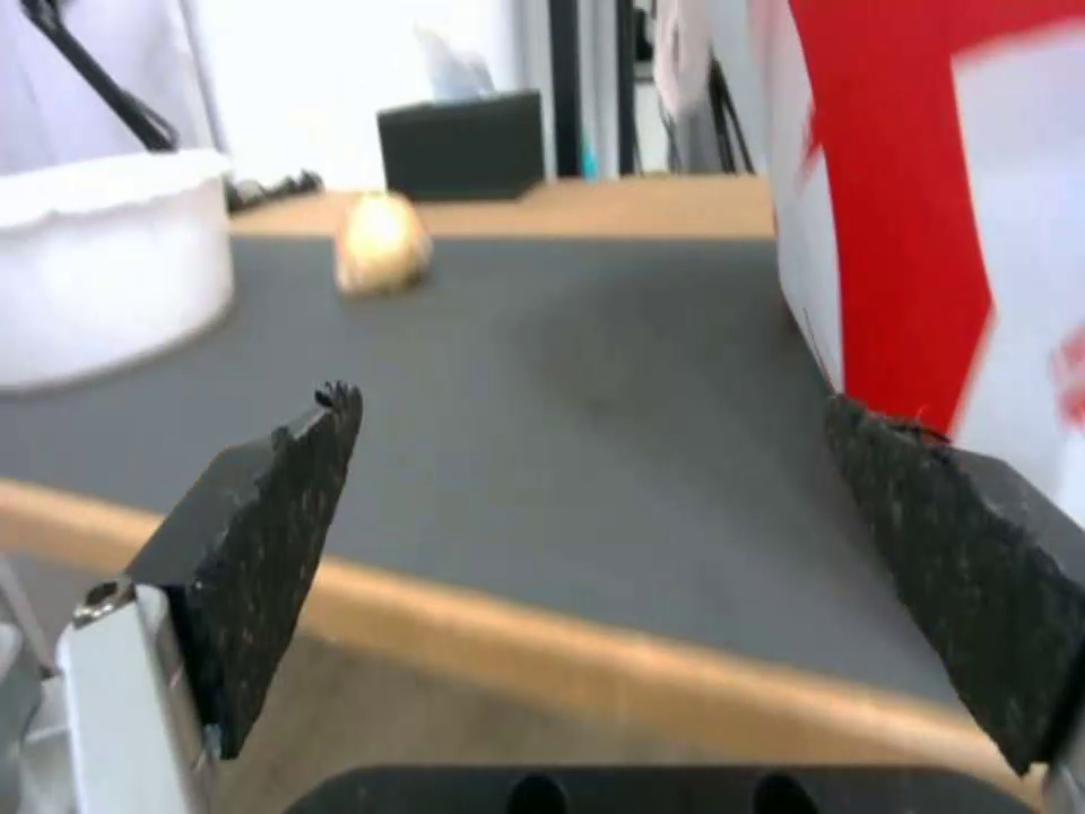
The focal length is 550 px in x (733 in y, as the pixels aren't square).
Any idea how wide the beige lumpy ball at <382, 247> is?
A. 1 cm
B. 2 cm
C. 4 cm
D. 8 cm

D.

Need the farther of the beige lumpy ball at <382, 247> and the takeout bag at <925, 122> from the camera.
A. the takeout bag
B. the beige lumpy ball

B.

